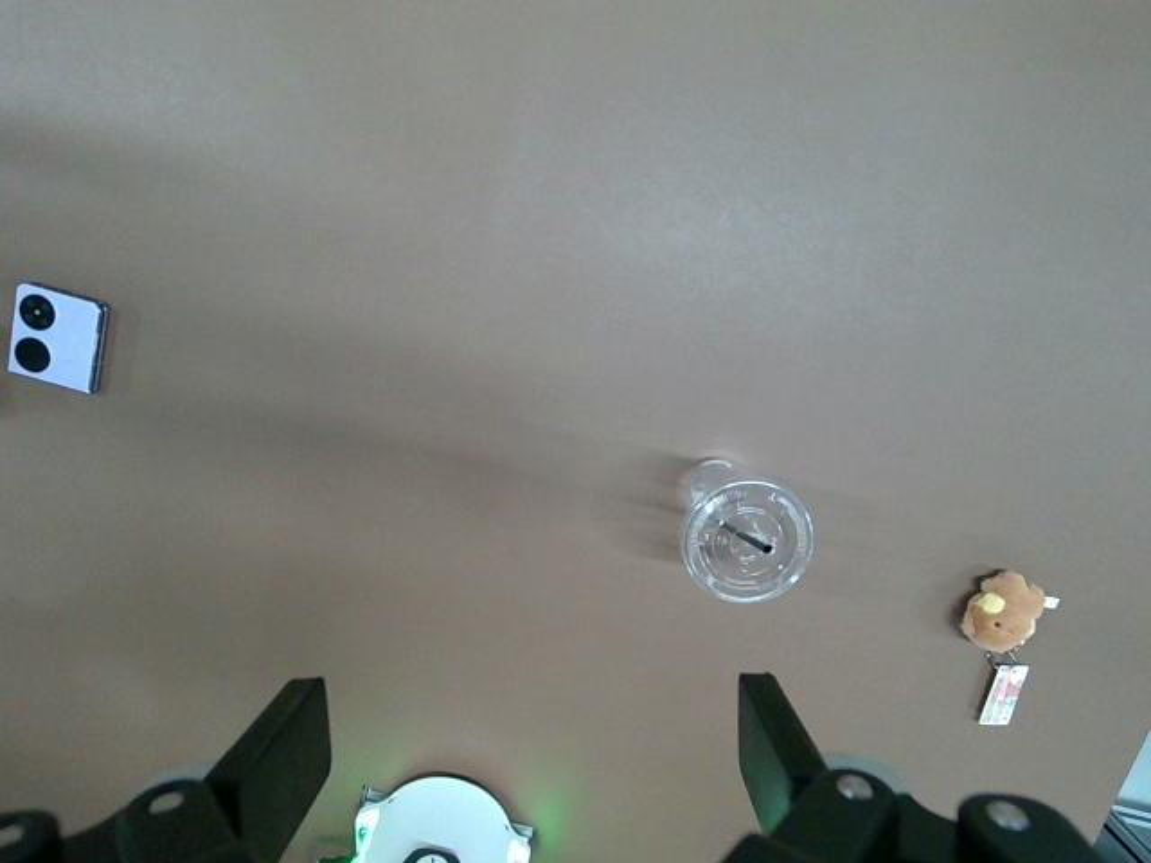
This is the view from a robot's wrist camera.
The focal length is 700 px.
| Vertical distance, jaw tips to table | 19 inches |
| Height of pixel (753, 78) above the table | 0 inches |
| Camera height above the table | 25 inches |
